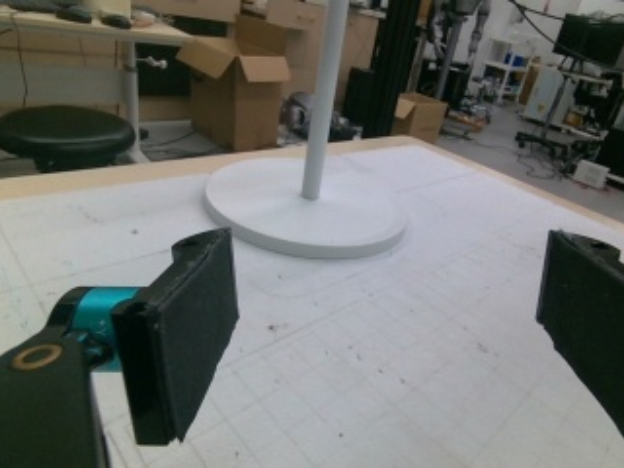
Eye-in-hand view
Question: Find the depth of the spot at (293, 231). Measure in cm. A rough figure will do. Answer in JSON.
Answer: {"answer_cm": 37}

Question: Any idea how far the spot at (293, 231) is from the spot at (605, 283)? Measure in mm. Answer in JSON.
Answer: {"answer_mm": 304}

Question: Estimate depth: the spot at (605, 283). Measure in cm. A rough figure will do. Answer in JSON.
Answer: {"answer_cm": 8}

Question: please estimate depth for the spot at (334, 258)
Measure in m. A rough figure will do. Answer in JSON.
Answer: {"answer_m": 0.36}

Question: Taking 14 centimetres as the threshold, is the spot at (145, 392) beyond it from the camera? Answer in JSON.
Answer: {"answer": false}

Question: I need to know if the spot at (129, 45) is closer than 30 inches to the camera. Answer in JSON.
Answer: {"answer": false}

